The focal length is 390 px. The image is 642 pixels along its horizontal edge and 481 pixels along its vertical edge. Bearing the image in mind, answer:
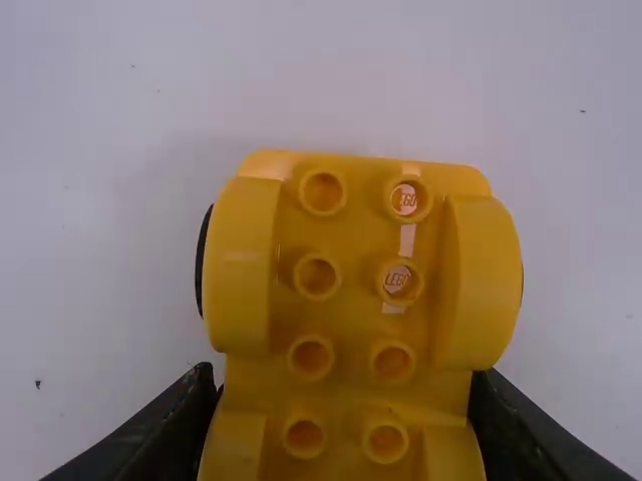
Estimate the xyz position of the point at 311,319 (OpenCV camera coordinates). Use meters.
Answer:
(-0.003, 0.014, 0.073)

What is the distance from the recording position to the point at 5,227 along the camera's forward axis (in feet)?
0.368

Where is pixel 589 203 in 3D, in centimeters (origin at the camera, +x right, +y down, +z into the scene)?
(7.0, -1.1, 10.4)

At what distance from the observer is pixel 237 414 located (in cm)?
6.7

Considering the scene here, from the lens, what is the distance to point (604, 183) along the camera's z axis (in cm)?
10.4

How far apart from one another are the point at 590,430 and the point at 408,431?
6.8 cm

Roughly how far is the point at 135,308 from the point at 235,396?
0.179 feet

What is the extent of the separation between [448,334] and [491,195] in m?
0.028

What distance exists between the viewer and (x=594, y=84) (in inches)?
4.03

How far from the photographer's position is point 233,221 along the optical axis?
6.7cm

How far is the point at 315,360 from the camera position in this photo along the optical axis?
2.88 inches

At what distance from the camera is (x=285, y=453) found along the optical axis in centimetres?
7.4

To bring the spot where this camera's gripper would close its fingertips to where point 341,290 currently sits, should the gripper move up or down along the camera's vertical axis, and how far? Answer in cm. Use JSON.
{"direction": "up", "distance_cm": 2.6}

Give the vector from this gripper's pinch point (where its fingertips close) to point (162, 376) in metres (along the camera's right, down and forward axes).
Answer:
(-0.049, 0.004, 0.019)

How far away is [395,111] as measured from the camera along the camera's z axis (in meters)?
0.105

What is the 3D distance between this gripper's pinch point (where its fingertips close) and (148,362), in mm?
56

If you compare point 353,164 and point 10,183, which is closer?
point 353,164

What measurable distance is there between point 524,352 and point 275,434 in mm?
73

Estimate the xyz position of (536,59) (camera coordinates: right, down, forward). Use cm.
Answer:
(5.5, -4.9, 10.3)

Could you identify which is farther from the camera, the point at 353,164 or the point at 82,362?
the point at 82,362

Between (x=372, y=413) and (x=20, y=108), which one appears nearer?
(x=372, y=413)

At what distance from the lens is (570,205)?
105 mm

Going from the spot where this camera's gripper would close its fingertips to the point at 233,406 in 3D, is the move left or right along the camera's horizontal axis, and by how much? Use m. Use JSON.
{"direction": "left", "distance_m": 0.018}

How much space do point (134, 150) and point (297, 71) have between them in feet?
0.165

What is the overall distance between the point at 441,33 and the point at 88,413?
14.7 cm
